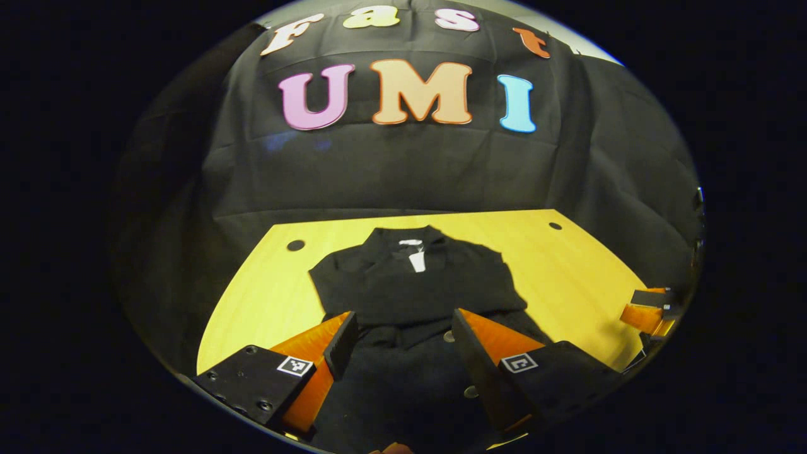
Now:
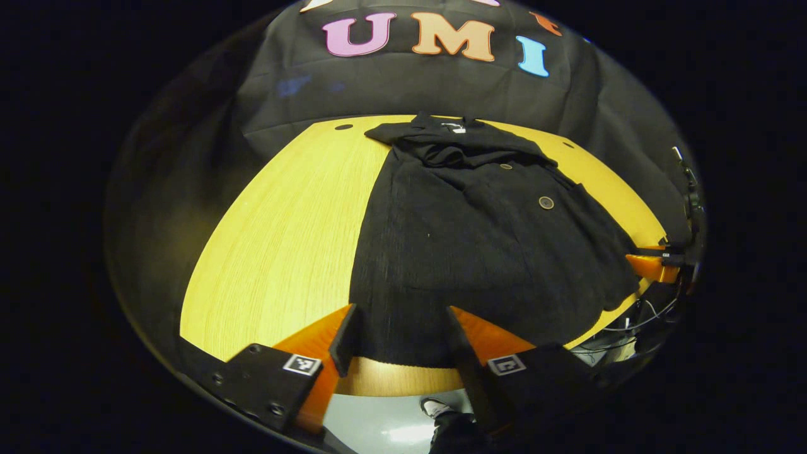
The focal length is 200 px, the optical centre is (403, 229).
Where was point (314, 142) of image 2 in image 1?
[261, 269]
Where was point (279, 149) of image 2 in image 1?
[250, 235]
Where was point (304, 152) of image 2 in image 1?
[250, 288]
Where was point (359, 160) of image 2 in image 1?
[292, 323]
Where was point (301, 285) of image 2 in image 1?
out of view
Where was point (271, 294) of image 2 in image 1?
out of view
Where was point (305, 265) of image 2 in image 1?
out of view
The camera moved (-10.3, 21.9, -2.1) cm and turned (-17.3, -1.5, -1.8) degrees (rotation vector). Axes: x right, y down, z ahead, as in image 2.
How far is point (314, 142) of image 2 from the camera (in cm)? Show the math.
In image 1: (261, 269)
Lens distortion: too large to triangulate
Depth ≈ 41.2 cm
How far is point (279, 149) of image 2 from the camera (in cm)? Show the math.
In image 1: (250, 235)
Lens distortion: too large to triangulate
Depth ≈ 73.4 cm
